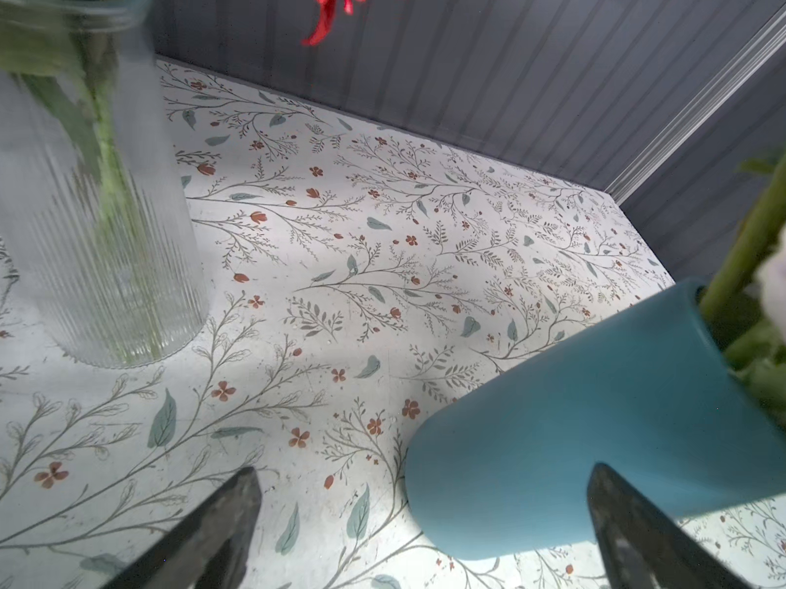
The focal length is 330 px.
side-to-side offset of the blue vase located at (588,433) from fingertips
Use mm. right by 65
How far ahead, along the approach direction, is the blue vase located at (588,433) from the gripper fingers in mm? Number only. 29
